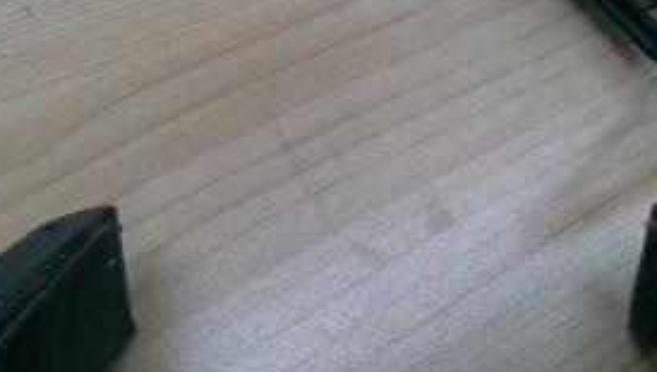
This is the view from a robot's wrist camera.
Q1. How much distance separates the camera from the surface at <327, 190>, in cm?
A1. Approximately 11 cm

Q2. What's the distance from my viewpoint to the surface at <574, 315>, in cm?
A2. Approximately 10 cm

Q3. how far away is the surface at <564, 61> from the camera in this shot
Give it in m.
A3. Approximately 0.12 m

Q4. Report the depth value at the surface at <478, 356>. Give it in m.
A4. Approximately 0.09 m

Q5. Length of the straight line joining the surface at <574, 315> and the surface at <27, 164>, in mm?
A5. Approximately 115 mm

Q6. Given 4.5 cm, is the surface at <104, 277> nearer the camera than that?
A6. No

